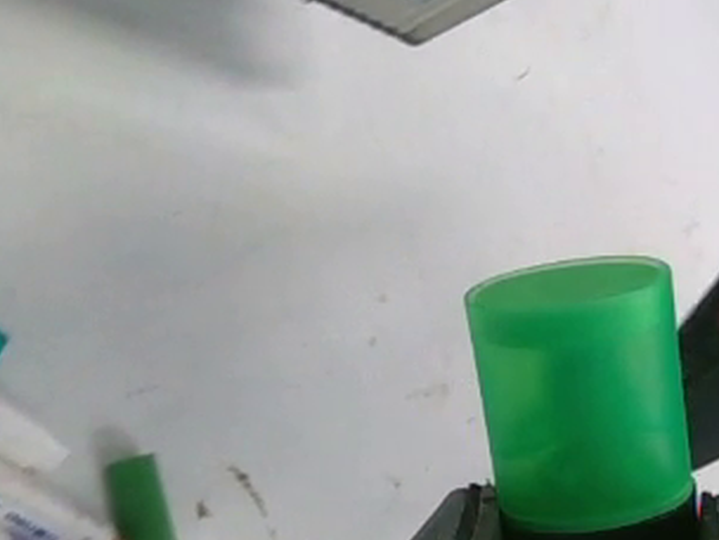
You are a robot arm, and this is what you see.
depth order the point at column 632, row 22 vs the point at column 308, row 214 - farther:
The point at column 632, row 22.
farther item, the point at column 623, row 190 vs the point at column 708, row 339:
The point at column 623, row 190.
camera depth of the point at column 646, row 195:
49.9 centimetres.
